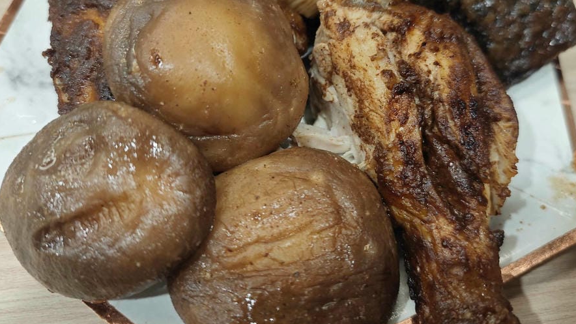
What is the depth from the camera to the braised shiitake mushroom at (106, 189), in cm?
14.0
